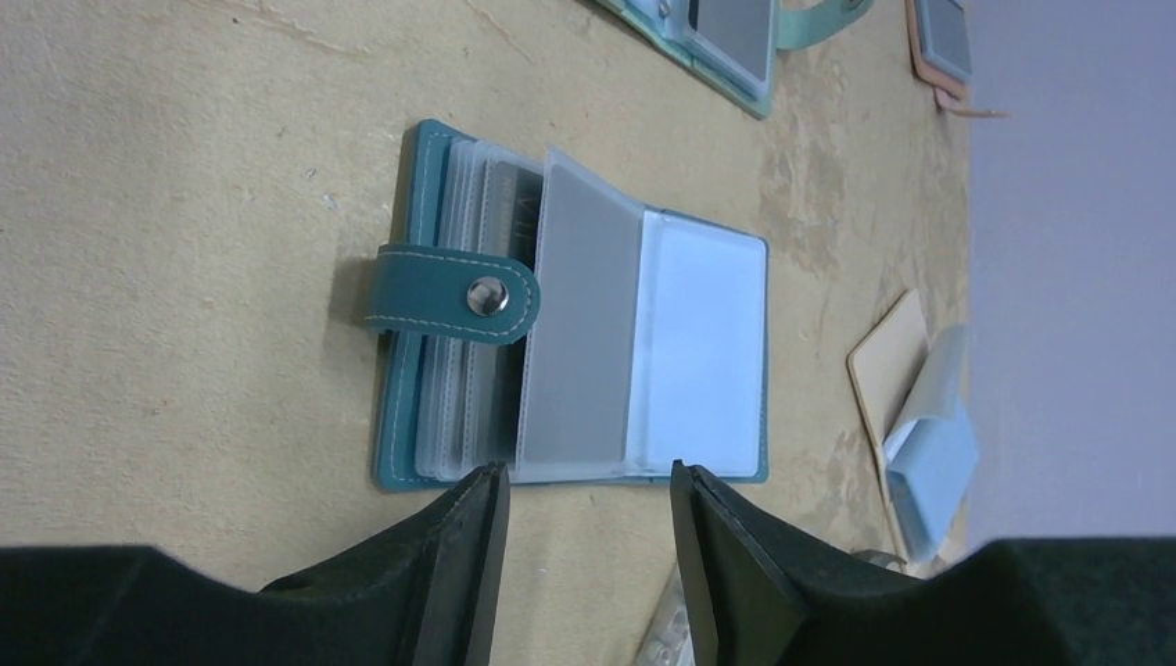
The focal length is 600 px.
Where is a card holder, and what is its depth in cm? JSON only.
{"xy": [623, 339], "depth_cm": 20.4}
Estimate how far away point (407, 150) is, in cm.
17.1
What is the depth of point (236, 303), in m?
0.14
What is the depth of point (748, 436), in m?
0.24
